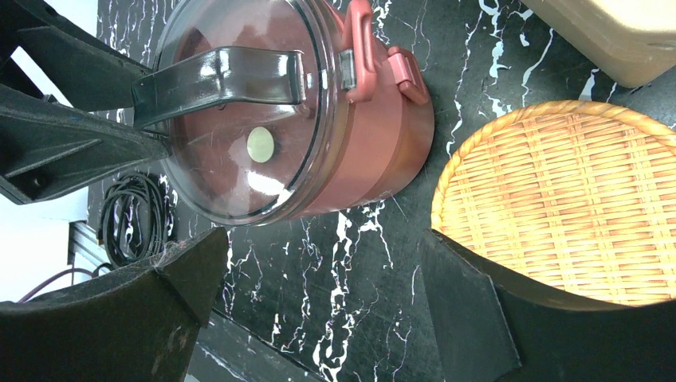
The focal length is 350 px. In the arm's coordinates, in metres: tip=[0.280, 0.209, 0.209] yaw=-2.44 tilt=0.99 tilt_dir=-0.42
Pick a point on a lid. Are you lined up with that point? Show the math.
Lid: at (237, 95)
Where the gripper would land if lowered straight down: (439, 210)
Gap right in the picture ≈ -0.030 m
Gap up in the picture ≈ 0.061 m
Picture right, in the arm's axes = (cos(yaw), sin(yaw)) = (cos(-2.44), sin(-2.44)) = (-0.764, -0.645)
Picture up, in the arm's axes = (-sin(yaw), cos(yaw)) = (0.645, -0.764)
Move = gap right * picture right + gap up * picture up = -0.030 * (-0.764, -0.645) + 0.061 * (0.645, -0.764) = (0.062, -0.027) m
New position = tip + move = (0.280, 0.209) + (0.062, -0.027) = (0.342, 0.182) m
Distance to move = sqrt(0.062^2 + (-0.027)^2) = 0.068 m
Lined up (within 0.02 m)? 0.068 >= 0.02, so no
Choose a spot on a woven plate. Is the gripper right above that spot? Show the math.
Woven plate: at (555, 195)
Where the gripper would land if lowered straight down: (439, 210)
Gap right in the picture ≈ 0.085 m
Gap up in the picture ≈ 0.014 m
Picture right, in the arm's axes = (cos(yaw), sin(yaw)) = (cos(-2.44), sin(-2.44)) = (-0.764, -0.645)
Picture up, in the arm's axes = (-sin(yaw), cos(yaw)) = (0.645, -0.764)
Move = gap right * picture right + gap up * picture up = 0.085 * (-0.764, -0.645) + 0.014 * (0.645, -0.764) = (-0.056, -0.066) m
New position = tip + move = (0.280, 0.209) + (-0.056, -0.066) = (0.224, 0.143) m
Distance to move = sqrt((-0.056)^2 + (-0.066)^2) = 0.087 m
Lined up (within 0.02 m)? 0.087 >= 0.02, so no
